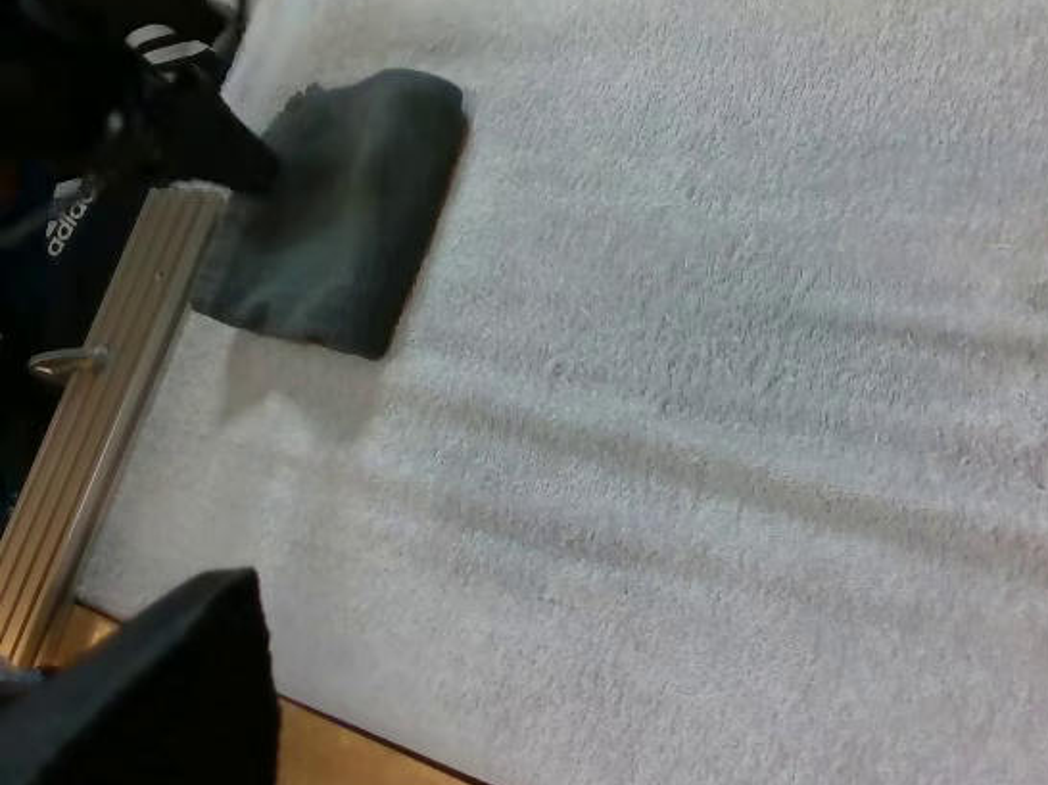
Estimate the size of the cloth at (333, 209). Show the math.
Physical size ~ 14.4 cm
Edge pixels: (282, 337), (390, 72)
Size in pixels = sqrt((390 - 282)**2 + (337 - 72)**2) = 286 px
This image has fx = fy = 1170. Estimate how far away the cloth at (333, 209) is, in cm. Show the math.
Depth = focal length * physical size / size in pixels = 1170 * 14.4 / 286 = 58.9 cm
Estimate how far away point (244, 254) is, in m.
0.64
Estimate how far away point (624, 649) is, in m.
0.43
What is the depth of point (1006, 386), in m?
0.38
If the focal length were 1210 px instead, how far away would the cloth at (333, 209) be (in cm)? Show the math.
Depth = focal length * physical size / size in pixels = 1210 * 14.4 / 286 = 60.9 cm
